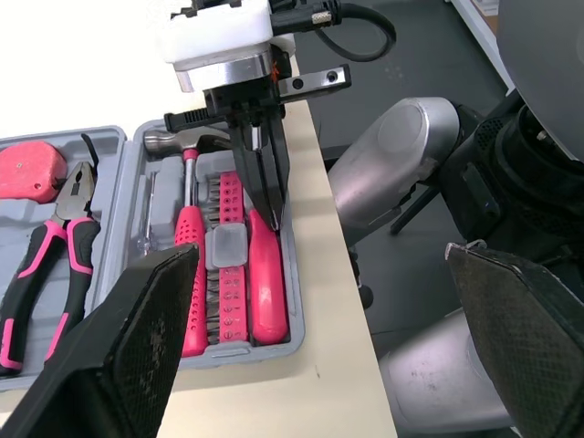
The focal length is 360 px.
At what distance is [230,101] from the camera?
0.603 ft

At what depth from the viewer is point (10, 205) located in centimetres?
26.5

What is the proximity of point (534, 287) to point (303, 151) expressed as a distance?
0.762ft

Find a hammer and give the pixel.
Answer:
(189, 239)

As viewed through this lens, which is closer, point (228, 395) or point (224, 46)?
point (224, 46)

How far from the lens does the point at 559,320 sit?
61mm

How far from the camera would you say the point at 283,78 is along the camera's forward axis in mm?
195

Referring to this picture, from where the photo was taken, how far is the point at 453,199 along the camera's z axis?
39.3 centimetres

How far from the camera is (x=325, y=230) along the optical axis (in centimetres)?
24.9

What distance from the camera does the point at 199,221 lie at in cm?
24.3

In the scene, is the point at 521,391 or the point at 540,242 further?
the point at 540,242

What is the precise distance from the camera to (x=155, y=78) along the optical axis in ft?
1.13

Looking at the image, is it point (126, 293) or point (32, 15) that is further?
point (32, 15)

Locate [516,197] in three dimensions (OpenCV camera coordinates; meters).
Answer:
(0.204, -0.020, 0.327)

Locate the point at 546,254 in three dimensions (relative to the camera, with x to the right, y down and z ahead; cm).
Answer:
(23.2, 3.2, 32.9)

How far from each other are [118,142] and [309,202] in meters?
0.17

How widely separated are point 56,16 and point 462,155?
48.6cm

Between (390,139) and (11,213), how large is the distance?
0.34 meters
